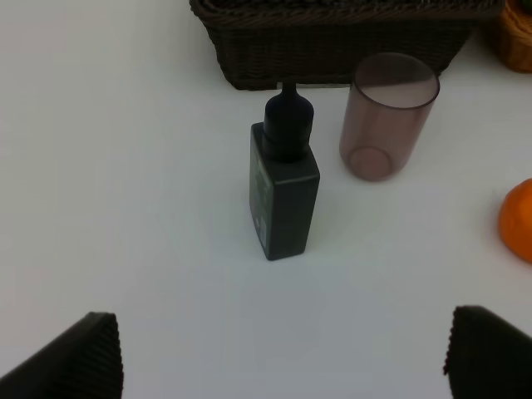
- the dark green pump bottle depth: 34.2 centimetres
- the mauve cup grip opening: 6.5 centimetres
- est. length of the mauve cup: 11.3 centimetres
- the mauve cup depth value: 39.0 centimetres
